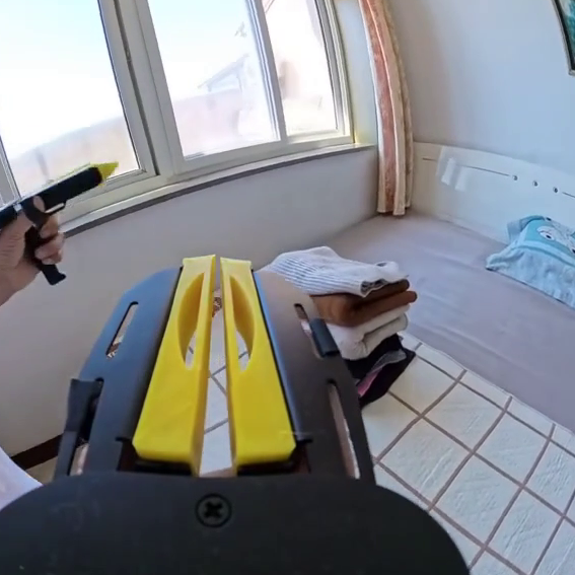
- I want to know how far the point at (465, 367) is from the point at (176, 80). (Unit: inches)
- 76.3 inches.
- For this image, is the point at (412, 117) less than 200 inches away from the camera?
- Yes.
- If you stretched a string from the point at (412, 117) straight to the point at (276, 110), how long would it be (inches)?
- 48.6 inches.
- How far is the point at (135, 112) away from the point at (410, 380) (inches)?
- 66.8 inches.
